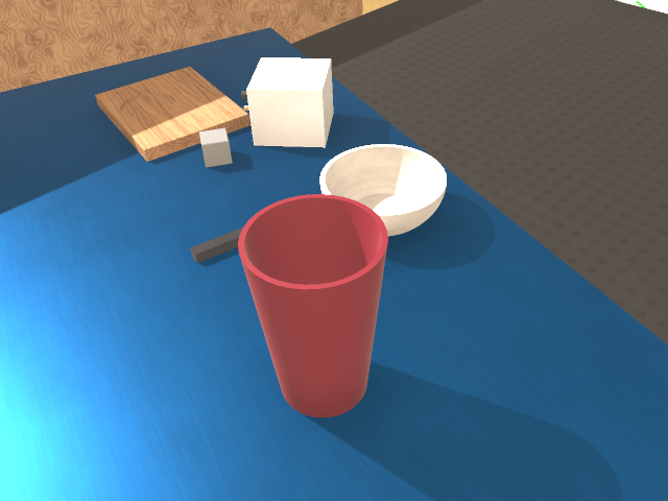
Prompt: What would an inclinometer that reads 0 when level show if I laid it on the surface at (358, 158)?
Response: ~79°.

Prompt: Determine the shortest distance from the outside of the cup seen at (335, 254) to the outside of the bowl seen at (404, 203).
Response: ~4 inches.

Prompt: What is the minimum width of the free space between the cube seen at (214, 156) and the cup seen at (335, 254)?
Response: ~9 inches.

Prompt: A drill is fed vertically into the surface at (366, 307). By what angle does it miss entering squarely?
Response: ~84°.

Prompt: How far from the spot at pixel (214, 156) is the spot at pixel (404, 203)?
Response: ~7 inches.

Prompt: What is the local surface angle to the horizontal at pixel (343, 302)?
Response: ~84°.

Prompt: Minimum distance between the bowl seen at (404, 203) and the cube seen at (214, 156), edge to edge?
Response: ~4 inches.

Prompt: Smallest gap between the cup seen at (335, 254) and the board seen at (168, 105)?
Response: ~10 inches.

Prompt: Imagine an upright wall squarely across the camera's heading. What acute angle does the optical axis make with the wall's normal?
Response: ~40°.

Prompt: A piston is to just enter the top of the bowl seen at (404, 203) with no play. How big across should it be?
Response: ~3 inches.

